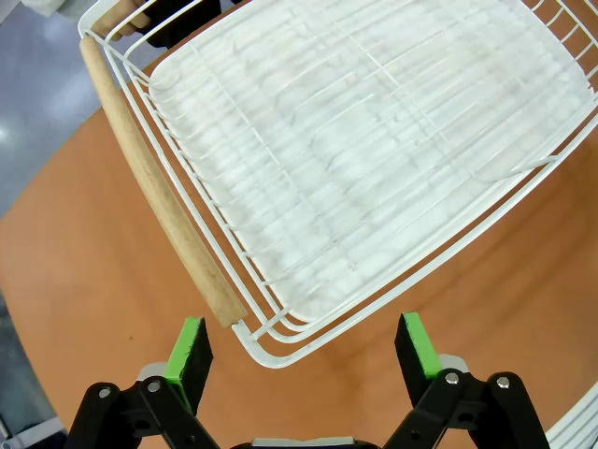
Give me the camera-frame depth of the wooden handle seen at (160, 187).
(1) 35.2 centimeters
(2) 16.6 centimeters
2

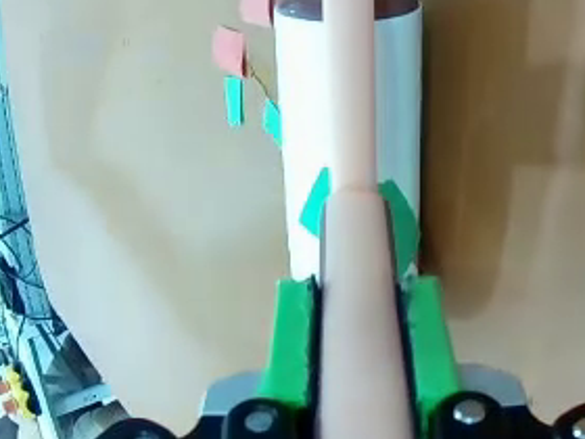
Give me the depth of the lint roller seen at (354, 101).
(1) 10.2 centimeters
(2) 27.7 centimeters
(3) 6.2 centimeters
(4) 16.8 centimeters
4

